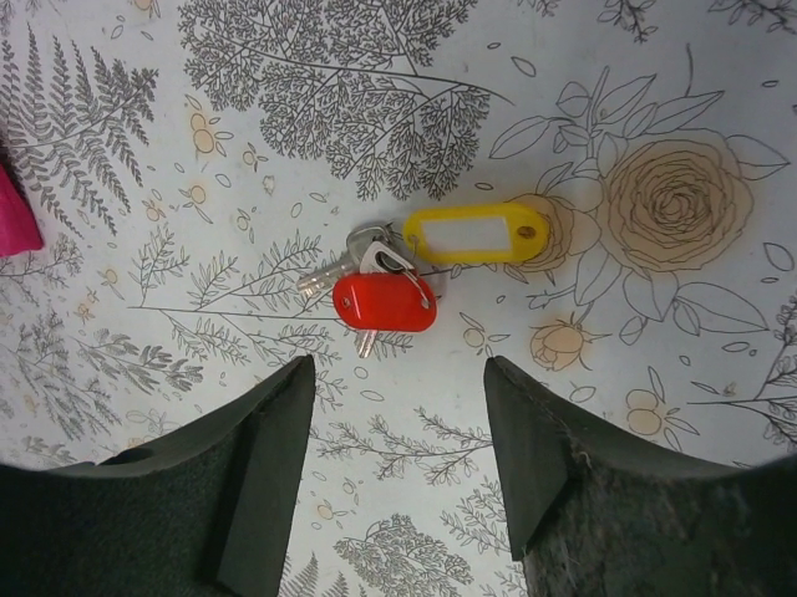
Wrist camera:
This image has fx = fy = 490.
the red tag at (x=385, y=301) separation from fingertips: 3.5 centimeters
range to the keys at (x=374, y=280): 18.0 centimeters
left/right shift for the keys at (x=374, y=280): Left 1.0 centimeters
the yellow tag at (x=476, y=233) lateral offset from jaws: Right 2.4 centimeters
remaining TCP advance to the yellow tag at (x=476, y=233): 3.8 centimeters
